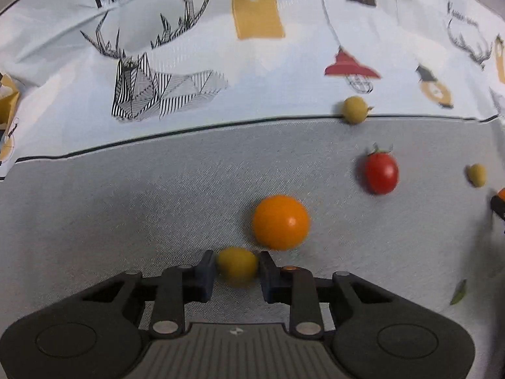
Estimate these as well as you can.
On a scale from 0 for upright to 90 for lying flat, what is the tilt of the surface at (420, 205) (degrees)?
90°.

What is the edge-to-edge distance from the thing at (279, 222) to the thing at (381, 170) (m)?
0.064 m.

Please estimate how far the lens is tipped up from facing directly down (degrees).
23°.

